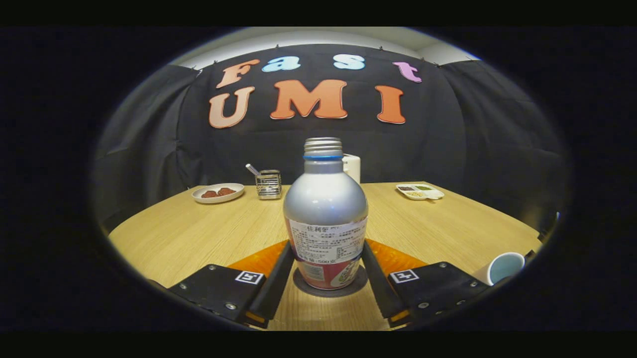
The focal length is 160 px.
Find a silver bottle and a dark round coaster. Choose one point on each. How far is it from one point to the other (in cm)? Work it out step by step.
Silver bottle: pixel (326, 200), depth ≈ 9.8 cm
Dark round coaster: pixel (319, 292), depth ≈ 13.7 cm
Gap in the image plane ≈ 11.9 cm
Depth gap = 13.7 - 9.8 = 3.9 cm
Straight-line distance = √(gap in the image plane² + depth gap²) = √(11.9² + 3.9²) = 12.5 cm
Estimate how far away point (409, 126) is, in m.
0.672
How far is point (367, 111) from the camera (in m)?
0.654
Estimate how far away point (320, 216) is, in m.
0.097
